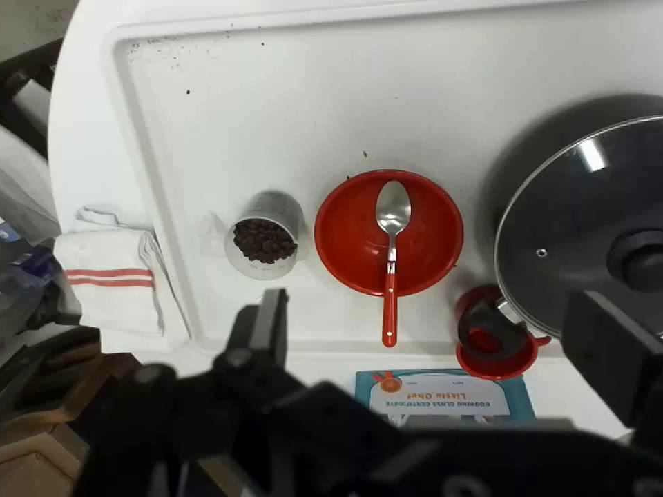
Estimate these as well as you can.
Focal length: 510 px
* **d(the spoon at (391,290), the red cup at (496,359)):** 16.7 cm
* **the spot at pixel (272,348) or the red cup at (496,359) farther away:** the red cup at (496,359)
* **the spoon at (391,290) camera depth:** 57.3 cm
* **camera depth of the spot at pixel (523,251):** 53.7 cm
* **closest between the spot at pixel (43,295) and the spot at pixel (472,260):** the spot at pixel (472,260)
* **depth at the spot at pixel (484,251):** 61.3 cm
